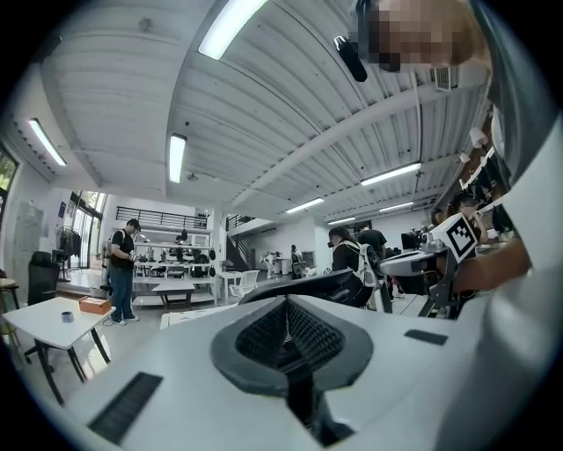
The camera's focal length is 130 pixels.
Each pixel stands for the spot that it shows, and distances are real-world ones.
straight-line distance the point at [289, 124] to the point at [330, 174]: 1.60m.
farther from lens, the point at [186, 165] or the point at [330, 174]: The point at [330, 174].
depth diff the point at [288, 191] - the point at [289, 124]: 1.98m.
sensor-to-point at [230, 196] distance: 3.73m.
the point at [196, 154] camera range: 1.92m.
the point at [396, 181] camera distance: 2.86m.
